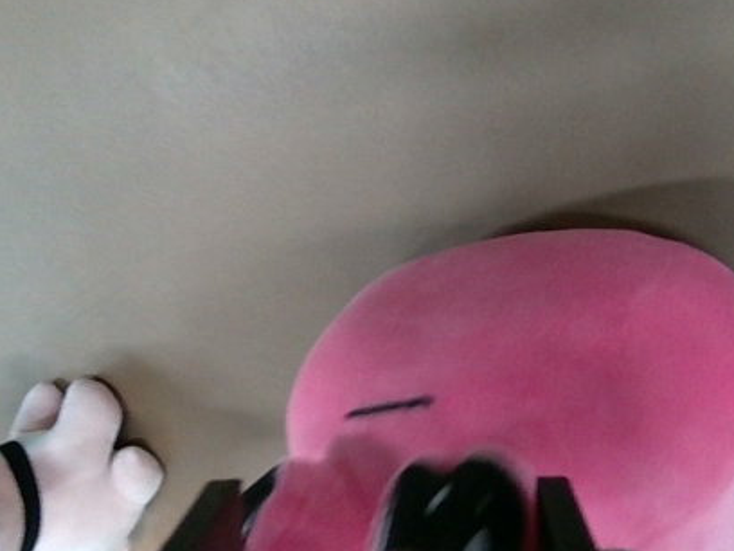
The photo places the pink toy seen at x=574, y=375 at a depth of 180 mm.
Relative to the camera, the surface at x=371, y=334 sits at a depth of 226 mm.
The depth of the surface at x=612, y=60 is 253 mm.
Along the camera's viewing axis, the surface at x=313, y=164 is 339 mm out.
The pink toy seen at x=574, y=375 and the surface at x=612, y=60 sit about 136 mm from each other.
